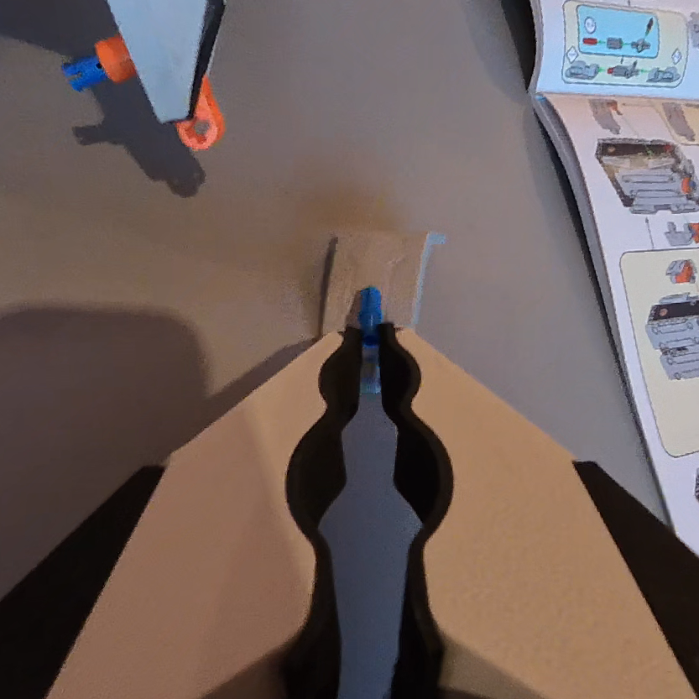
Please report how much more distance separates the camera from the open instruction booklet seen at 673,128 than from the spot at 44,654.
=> Around 16.8 centimetres.
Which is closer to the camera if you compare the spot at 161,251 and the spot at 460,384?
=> The spot at 460,384.
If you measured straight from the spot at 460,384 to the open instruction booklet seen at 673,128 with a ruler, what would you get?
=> Around 17.8 centimetres.
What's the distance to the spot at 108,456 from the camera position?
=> Around 14.6 centimetres.
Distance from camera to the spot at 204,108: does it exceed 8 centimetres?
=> Yes.
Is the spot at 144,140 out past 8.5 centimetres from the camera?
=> Yes.
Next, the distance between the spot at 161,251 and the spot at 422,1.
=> Around 12.7 centimetres.
